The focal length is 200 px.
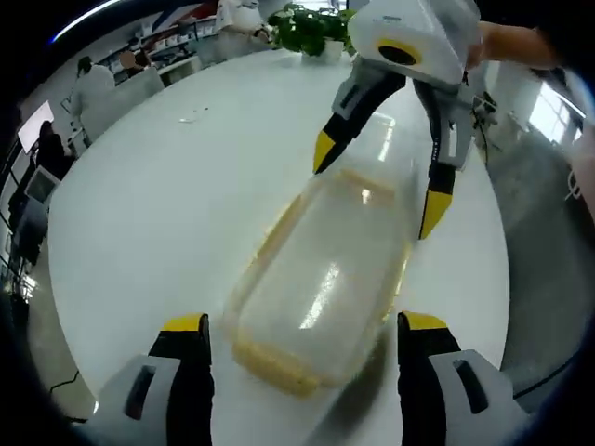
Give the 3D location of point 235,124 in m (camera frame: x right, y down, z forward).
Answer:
(-0.112, -0.164, 0.284)

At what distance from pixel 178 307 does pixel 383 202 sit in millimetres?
222

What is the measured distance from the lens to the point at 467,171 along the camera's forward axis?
0.242m

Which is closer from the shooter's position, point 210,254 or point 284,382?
point 284,382

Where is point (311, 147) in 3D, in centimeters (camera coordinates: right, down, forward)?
(1.1, -10.1, 24.5)

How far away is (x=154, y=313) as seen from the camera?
12.6 centimetres

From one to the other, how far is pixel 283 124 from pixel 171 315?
0.293 m

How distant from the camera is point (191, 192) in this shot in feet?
0.662

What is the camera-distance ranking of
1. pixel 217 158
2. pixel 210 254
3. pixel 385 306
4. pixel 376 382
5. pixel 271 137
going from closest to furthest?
pixel 376 382
pixel 385 306
pixel 210 254
pixel 217 158
pixel 271 137

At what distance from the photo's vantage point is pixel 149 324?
0.392ft

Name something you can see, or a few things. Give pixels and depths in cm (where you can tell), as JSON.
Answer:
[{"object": "clear rectangular container", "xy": [321, 279]}, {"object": "potted plant", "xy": [311, 28]}, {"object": "glossy white table", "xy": [167, 204], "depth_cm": 19.2}]

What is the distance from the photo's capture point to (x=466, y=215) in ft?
0.625

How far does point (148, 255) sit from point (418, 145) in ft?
1.325

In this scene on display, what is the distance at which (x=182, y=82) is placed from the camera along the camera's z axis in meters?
0.591

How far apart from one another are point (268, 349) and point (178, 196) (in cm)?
19.2

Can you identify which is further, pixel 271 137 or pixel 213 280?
pixel 271 137

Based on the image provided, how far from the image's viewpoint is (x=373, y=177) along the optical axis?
0.216 m

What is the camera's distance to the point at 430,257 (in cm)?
16.0
